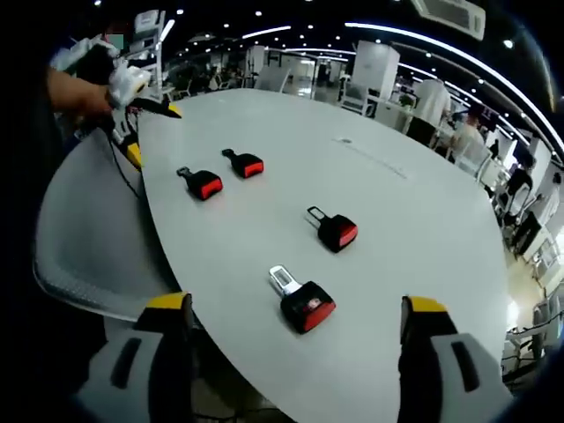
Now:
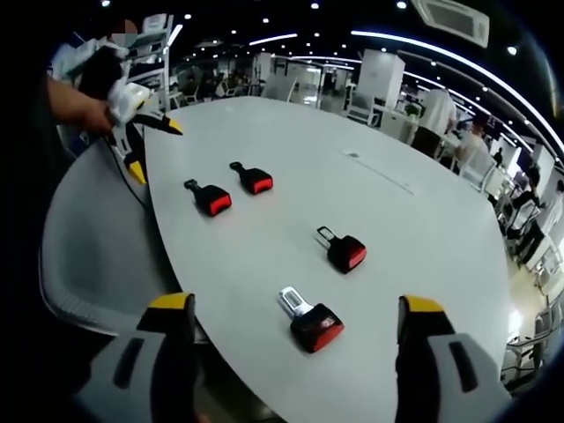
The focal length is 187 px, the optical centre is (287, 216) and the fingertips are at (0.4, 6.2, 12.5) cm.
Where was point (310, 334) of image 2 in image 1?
[300, 313]
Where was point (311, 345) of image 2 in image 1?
[302, 325]
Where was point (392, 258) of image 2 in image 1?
[385, 239]
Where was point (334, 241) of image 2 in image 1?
[324, 220]
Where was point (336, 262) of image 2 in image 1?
[326, 241]
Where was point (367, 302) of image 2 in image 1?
[360, 281]
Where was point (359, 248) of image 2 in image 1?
[349, 226]
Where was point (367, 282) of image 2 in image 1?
[358, 260]
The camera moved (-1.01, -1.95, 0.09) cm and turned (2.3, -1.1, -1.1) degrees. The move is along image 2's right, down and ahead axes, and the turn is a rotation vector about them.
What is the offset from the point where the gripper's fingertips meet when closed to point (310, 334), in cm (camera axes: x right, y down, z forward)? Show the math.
Match in image 1: (300, 313)
Lens distortion: too large to triangulate
Depth: about 17.4 cm
Right of the camera: about 2.4 cm
Down from the camera: about 12.8 cm
From the fingertips = (right, down, depth) - fingertips = (2.4, 12.8, 17.4) - (0.4, 6.2, 12.5) = (2.0, 6.6, 4.9) cm
Between the fingers? no
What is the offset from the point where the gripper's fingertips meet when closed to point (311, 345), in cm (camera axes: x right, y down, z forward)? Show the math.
Match in image 1: (302, 325)
Lens distortion: too large to triangulate
Depth: about 16.9 cm
Right of the camera: about 2.6 cm
Down from the camera: about 14.2 cm
From the fingertips = (right, down, depth) - fingertips = (2.6, 14.2, 16.9) - (0.4, 6.2, 12.5) = (2.2, 8.0, 4.4) cm
Between the fingers? no
